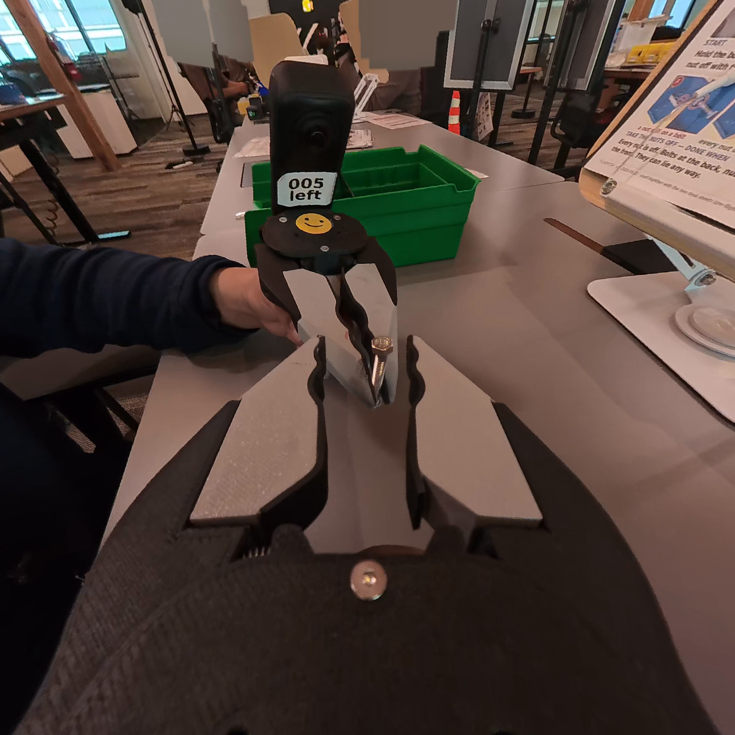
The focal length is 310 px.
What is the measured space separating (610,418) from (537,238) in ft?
1.11

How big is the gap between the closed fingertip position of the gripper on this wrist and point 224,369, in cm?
22.0

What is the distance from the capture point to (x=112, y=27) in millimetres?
4390

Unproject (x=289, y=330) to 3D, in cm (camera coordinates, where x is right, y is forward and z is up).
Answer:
(-6.7, 26.6, 3.2)

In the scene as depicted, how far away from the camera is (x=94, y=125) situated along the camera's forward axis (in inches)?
143.56

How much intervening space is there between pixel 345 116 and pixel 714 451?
1.118 ft

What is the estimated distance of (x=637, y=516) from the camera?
0.660 ft

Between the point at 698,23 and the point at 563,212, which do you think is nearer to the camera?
the point at 698,23

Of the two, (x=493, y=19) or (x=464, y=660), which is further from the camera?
(x=493, y=19)

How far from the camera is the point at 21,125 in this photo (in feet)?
5.59

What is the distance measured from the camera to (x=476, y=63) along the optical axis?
1033 millimetres

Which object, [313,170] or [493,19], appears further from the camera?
[493,19]

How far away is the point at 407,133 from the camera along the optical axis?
3.515ft

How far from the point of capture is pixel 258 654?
4.2cm

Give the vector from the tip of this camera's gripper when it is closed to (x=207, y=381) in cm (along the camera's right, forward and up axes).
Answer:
(-15.8, 15.3, -2.9)

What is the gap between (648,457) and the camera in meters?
0.23

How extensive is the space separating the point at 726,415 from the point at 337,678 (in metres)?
0.35

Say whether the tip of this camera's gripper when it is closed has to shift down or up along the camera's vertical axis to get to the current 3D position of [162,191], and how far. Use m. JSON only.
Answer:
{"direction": "up", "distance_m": 1.864}

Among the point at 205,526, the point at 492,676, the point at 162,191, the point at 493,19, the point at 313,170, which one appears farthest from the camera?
the point at 162,191

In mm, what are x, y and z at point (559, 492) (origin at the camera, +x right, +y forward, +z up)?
(42, 68, -28)

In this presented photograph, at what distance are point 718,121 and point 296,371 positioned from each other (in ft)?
1.20

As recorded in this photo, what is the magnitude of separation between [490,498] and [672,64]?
42.8 cm

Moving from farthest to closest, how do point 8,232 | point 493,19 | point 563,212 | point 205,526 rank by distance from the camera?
point 8,232, point 493,19, point 563,212, point 205,526

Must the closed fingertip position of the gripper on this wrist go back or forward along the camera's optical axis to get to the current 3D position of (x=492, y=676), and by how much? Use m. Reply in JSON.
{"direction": "back", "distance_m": 0.113}

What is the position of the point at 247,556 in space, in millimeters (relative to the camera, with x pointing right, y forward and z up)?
(-24, 60, -37)

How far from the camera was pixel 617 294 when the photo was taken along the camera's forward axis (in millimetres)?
362

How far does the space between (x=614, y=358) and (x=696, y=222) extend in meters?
0.12
